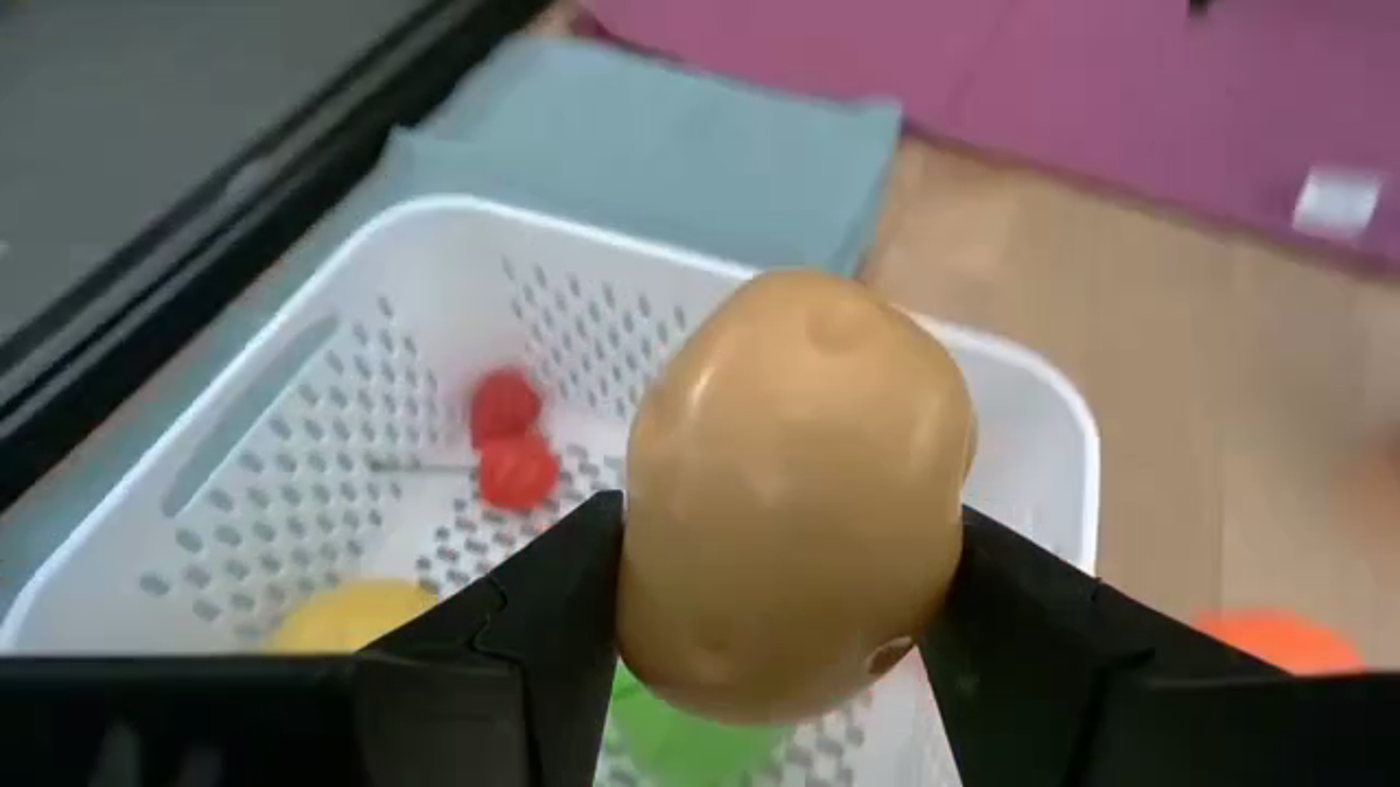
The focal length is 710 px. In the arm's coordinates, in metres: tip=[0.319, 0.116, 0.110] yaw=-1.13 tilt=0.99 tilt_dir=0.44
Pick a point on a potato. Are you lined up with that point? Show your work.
Potato: at (797, 521)
Where the gripper would land if it went straight down: (772, 523)
Error right in the picture: about -0.001 m
Error up in the picture: about -0.017 m
Picture right, in the arm's axes = (cos(yaw), sin(yaw)) = (cos(-1.13), sin(-1.13)) = (0.427, -0.904)
Picture up, in the arm's axes = (-sin(yaw), cos(yaw)) = (0.904, 0.427)
Move = error right * picture right + error up * picture up = -0.001 * (0.427, -0.904) + (-0.017) * (0.904, 0.427) = (-0.016, -0.006) m
New position = tip + move = (0.319, 0.116) + (-0.016, -0.006) = (0.303, 0.110) m
Length of the move = sqrt((-0.016)^2 + (-0.006)^2) = 0.017 m
Lined up (within 0.02 m)? 0.017 < 0.02, so yes
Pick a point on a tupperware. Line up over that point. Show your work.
Tupperware: at (307, 383)
Where the gripper would land if it went straight down: (772, 523)
Error right in the picture: about -0.115 m
Error up in the picture: about 0.062 m
Picture right, in the arm's axes = (cos(yaw), sin(yaw)) = (cos(-1.13), sin(-1.13)) = (0.427, -0.904)
Picture up, in the arm's axes = (-sin(yaw), cos(yaw)) = (0.904, 0.427)
Move = error right * picture right + error up * picture up = -0.115 * (0.427, -0.904) + 0.062 * (0.904, 0.427) = (0.007, 0.130) m
New position = tip + move = (0.319, 0.116) + (0.007, 0.130) = (0.326, 0.246) m
Length of the move = sqrt(0.007^2 + 0.130^2) = 0.130 m
Lined up before moving (within 0.02 m)? 0.130 >= 0.02, so no
